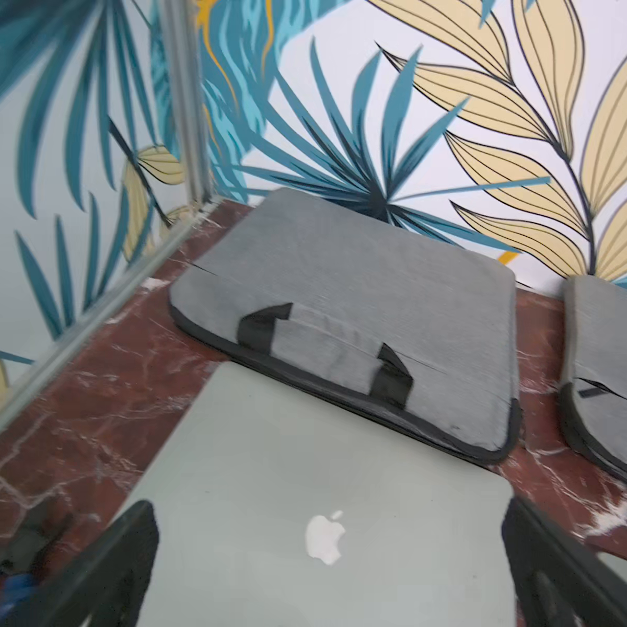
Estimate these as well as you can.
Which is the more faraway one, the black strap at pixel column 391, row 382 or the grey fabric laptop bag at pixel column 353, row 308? grey fabric laptop bag
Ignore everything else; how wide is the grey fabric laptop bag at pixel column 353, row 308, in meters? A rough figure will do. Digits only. 0.39
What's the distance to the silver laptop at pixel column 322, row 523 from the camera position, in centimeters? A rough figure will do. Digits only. 28
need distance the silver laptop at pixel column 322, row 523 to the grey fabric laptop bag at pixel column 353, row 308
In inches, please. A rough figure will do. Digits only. 9
